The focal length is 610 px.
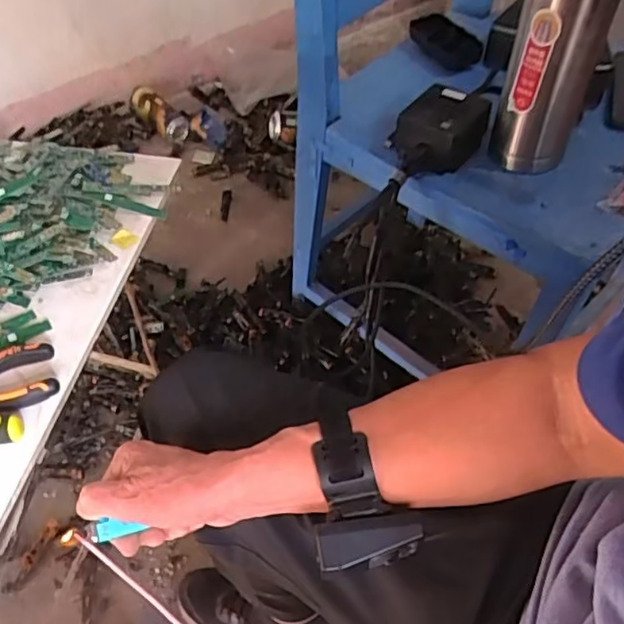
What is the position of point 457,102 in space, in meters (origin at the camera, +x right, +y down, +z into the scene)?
(0.141, -0.199, 0.674)

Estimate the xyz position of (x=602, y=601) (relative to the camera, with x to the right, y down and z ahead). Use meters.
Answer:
(0.151, 0.151, 0.308)

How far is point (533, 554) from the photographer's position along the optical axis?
15.15 inches

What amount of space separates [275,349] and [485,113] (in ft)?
1.382

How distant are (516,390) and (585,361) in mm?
40

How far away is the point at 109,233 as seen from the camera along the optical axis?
599 millimetres

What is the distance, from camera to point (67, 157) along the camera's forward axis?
656mm

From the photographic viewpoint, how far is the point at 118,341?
1.006 metres

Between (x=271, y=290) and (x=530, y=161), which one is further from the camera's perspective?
(x=271, y=290)

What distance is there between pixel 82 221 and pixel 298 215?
13.95 inches

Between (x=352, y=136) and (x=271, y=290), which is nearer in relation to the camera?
(x=352, y=136)

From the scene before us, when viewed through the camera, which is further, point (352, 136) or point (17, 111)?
point (17, 111)

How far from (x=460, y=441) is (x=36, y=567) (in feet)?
2.300

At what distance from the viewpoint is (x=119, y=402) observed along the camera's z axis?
0.960 m

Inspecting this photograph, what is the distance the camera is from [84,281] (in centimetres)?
56.2

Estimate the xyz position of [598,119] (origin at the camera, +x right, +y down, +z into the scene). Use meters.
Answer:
(0.299, -0.192, 0.724)

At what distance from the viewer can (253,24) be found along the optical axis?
130.2cm

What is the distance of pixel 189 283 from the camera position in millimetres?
1143

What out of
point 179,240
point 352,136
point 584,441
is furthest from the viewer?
point 179,240

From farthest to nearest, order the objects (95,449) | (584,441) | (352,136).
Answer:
(95,449), (352,136), (584,441)

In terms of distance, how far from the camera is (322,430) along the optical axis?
0.396 meters

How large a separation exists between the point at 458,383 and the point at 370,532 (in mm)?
108

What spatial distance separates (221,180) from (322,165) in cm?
51.2
